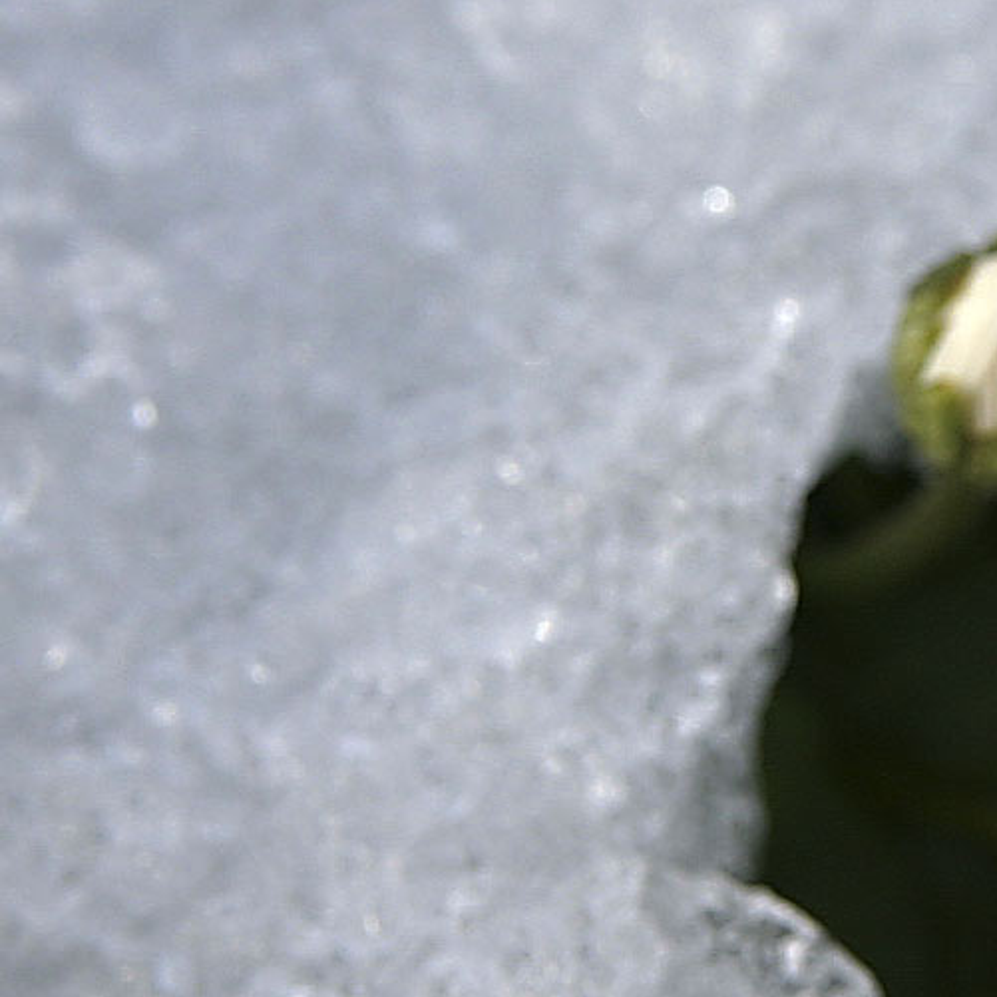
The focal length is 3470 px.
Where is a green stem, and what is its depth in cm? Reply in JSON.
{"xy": [898, 542], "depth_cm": 16.6}
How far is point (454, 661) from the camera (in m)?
0.156
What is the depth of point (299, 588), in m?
0.159
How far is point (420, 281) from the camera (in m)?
0.169
